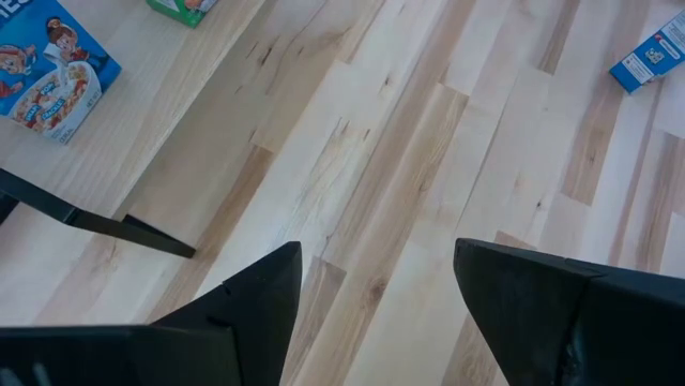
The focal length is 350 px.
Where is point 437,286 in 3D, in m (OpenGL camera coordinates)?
(0.098, -0.096, -0.371)

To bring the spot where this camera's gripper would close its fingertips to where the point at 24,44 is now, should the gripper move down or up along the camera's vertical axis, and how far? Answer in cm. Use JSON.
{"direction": "up", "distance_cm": 10.2}

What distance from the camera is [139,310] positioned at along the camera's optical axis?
35.0 centimetres

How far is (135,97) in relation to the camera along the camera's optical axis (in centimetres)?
25.3

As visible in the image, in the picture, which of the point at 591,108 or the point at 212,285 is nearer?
the point at 212,285

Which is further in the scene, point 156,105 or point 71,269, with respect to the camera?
point 71,269

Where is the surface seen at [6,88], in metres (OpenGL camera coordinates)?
(-0.187, 0.060, -0.190)

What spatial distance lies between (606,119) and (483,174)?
18.4 cm

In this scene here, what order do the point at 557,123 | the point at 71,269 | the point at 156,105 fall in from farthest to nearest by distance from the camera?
the point at 557,123, the point at 71,269, the point at 156,105

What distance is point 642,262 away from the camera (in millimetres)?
385

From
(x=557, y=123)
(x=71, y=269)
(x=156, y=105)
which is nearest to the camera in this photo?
(x=156, y=105)

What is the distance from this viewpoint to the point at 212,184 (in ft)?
1.285

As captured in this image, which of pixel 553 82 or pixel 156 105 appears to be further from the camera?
pixel 553 82

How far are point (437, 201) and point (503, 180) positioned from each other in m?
0.085

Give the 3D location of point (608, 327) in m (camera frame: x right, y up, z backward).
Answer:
(0.039, -0.019, -0.051)

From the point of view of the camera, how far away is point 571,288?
6.2 centimetres

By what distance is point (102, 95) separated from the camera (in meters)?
0.250

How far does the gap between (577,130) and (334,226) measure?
326 mm

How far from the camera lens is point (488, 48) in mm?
458

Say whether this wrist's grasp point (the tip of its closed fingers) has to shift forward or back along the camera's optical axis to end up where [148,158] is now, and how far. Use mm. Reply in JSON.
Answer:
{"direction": "forward", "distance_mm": 131}

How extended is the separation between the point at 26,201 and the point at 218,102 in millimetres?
255

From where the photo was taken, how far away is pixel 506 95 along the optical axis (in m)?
0.439

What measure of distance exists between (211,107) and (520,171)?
1.244ft

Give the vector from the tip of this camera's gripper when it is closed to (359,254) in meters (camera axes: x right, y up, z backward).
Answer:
(0.004, -0.044, -0.268)

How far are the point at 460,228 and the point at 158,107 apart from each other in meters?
0.316

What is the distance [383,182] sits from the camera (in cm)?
40.2

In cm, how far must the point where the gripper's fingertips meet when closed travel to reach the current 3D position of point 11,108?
23.0
